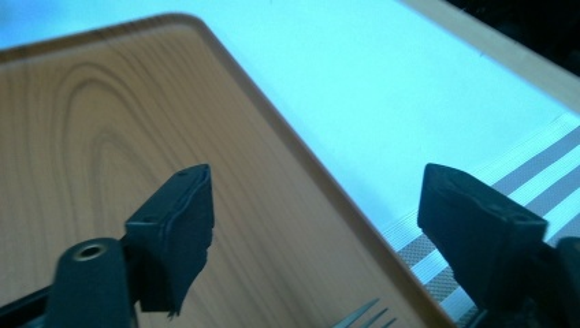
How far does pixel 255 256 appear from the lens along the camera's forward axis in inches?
6.87

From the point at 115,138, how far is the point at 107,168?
0.027 meters

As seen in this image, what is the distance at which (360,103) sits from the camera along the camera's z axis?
26.2cm

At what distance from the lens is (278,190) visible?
0.201 meters

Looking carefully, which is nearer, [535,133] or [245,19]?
[535,133]

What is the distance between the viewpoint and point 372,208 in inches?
7.90

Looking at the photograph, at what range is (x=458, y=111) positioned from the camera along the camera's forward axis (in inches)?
10.39

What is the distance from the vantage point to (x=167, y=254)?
0.216 feet

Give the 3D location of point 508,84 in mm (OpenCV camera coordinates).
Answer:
(217, -79, 293)

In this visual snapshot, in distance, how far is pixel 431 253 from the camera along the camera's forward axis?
18.4 cm

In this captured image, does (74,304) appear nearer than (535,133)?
Yes

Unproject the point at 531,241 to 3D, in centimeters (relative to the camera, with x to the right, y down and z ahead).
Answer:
(5.2, 1.7, 6.4)

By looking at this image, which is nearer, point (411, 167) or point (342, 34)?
point (411, 167)

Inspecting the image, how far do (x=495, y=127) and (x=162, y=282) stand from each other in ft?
0.936

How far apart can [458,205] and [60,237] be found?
20.4 centimetres

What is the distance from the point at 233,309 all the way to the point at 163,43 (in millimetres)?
254

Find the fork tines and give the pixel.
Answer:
(350,320)

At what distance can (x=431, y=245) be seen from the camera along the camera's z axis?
0.615 ft
